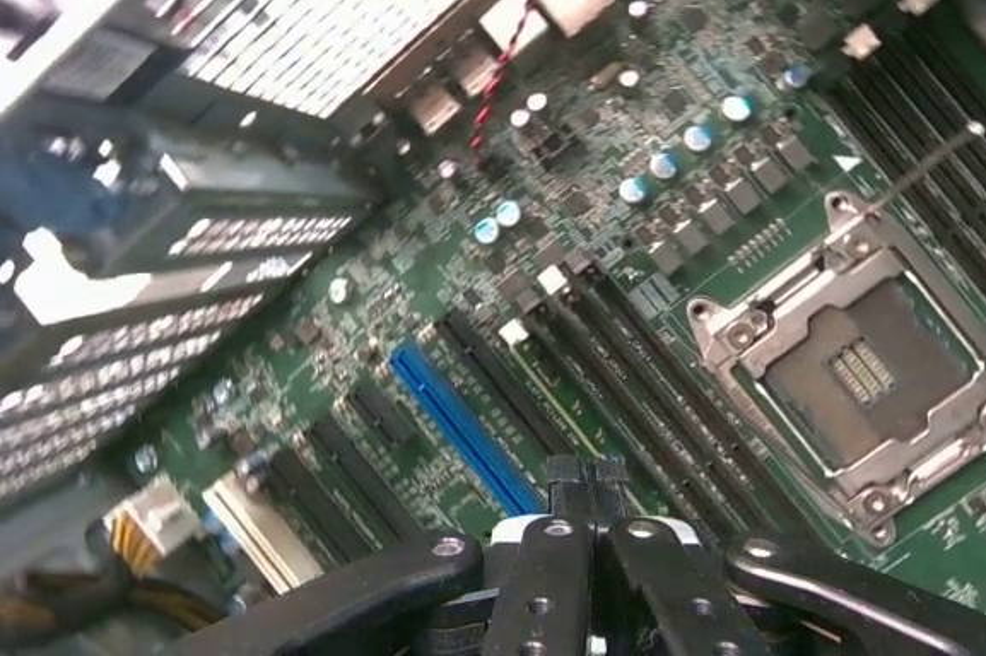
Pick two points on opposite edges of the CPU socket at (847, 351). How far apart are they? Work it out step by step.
Real size ≈ 8.4 cm
Opposite edges: (782, 271), (950, 476)
Size in the image = √((950 - 782)² + (476 - 271)²) = 265 px
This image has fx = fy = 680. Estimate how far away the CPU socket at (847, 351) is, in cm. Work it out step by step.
Distance from the camera = focal length × real size / size in the image = 680 × 8.4 / 265 = 21.6 cm
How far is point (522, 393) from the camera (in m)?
0.226
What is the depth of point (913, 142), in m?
0.208
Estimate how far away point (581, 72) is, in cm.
22.3
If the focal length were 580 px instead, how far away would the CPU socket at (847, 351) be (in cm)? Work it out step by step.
Distance from the camera = focal length × real size / size in the image = 580 × 8.4 / 265 = 18.4 cm
